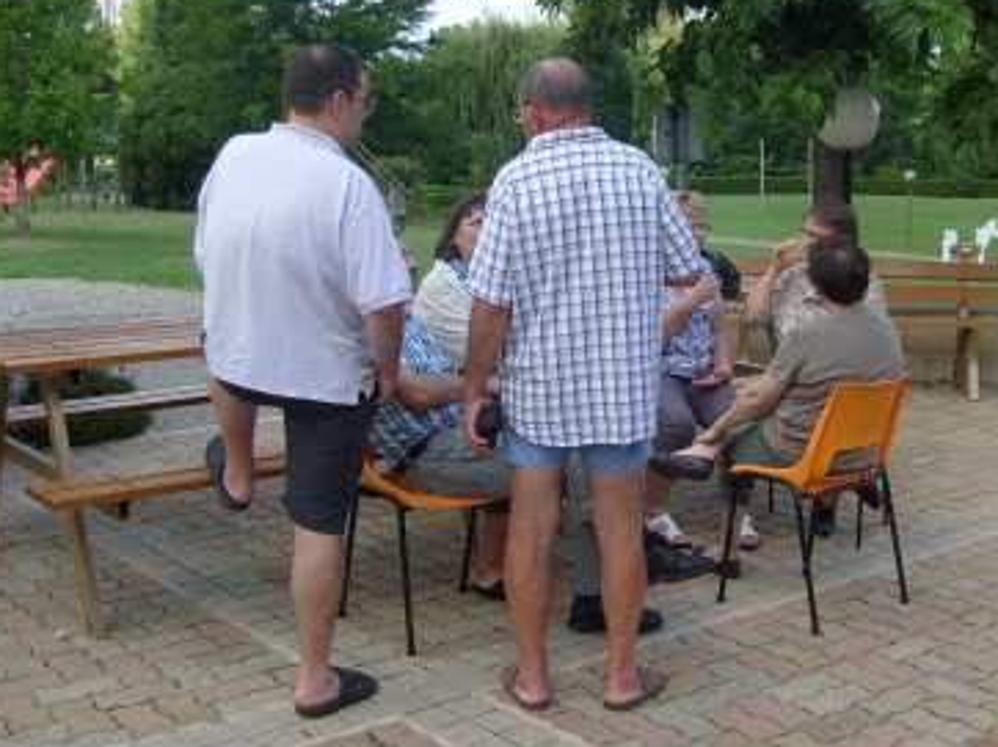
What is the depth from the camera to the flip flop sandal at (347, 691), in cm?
399.5
